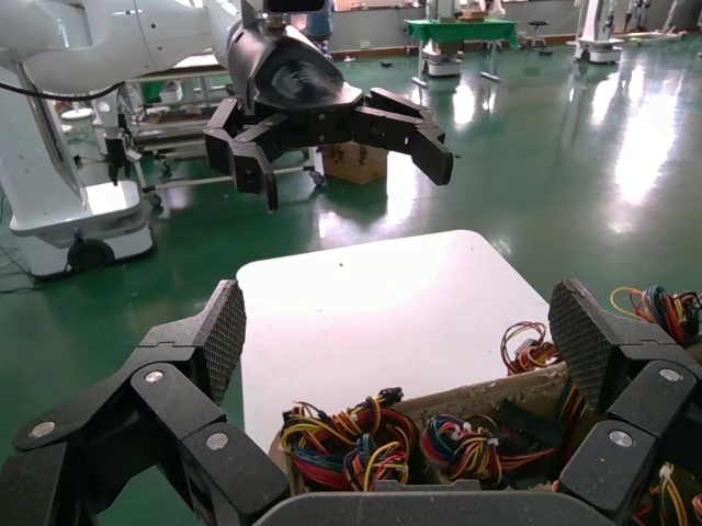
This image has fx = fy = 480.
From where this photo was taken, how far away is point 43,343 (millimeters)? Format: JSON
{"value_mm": 1917}
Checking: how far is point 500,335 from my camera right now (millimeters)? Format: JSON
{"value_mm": 808}
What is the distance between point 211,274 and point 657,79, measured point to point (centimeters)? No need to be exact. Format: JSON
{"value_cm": 550}
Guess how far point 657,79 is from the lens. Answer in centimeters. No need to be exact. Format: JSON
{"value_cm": 527}
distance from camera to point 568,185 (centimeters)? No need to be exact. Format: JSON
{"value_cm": 302}
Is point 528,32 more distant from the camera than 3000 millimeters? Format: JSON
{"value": true}
